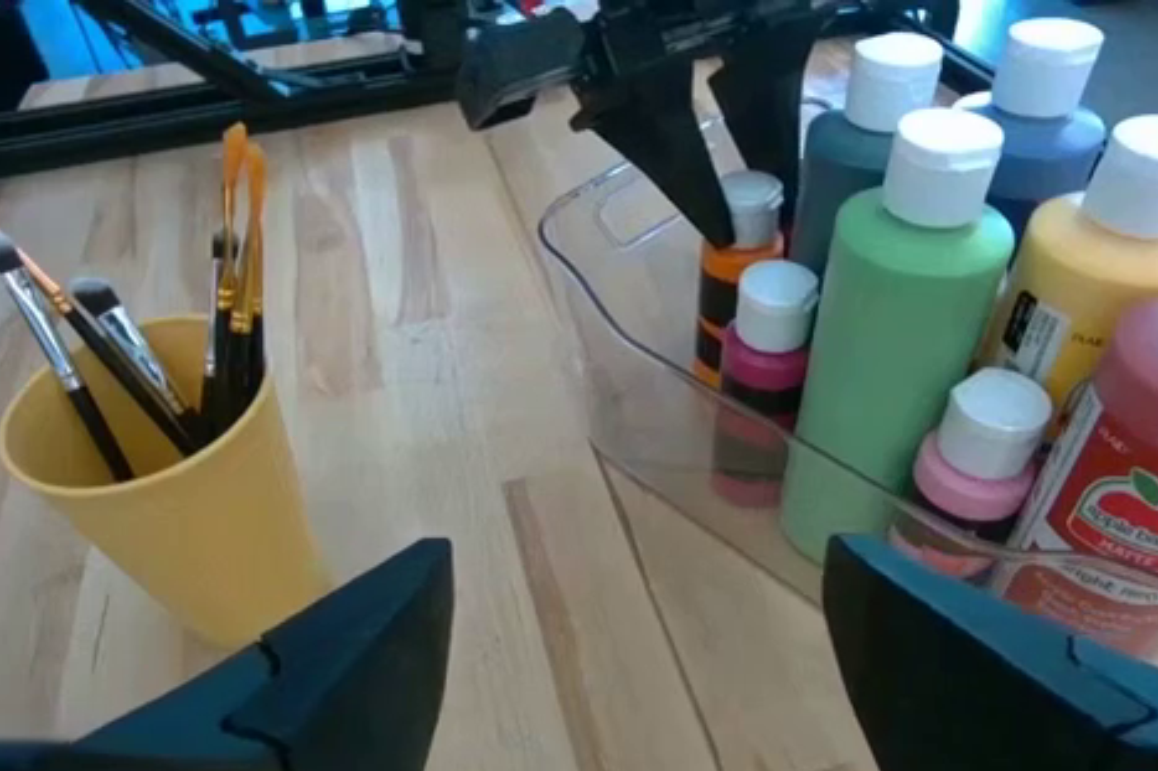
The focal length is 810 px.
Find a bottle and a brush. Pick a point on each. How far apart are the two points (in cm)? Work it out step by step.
Bottle: at (923, 244), depth ≈ 21.7 cm
Brush: at (3, 256), depth ≈ 24.4 cm
Offset in the image plane ≈ 26.9 cm
Depth offset = 24.4 - 21.7 = 2.7 cm
Distance = sqrt(offset in the image plane^2 + depth offset^2) = sqrt(26.9^2 + 2.7^2) = 27.0 cm
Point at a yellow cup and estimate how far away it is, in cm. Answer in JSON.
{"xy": [202, 531], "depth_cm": 24.8}
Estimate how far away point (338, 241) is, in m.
0.504
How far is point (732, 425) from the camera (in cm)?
29.0
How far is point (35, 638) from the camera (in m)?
0.313
